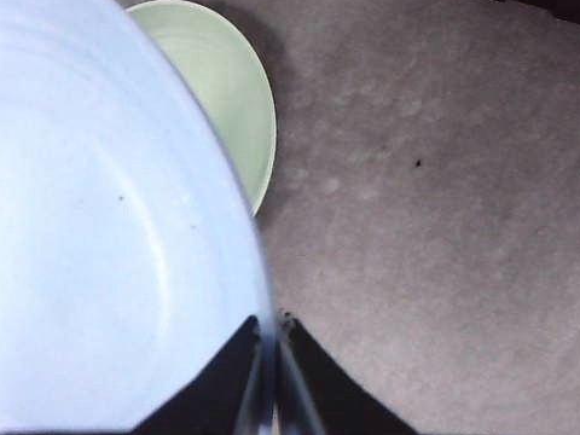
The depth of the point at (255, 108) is 37.1 centimetres.
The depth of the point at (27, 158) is 17.7 centimetres.
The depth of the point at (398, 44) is 34.1 centimetres.
